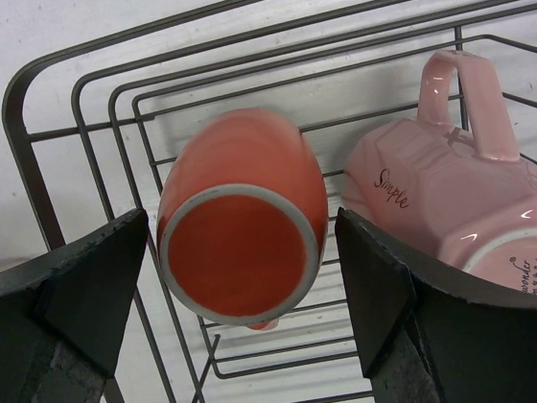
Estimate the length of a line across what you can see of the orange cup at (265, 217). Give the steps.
Actual span ≈ 6.5 cm
Edge pixels: (158, 212), (327, 221)
Span in the image = √((327 - 158)² + (221 - 212)²) = 169 px
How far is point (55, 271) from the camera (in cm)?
8.9
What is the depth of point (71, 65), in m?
0.243
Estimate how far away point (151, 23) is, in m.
0.234
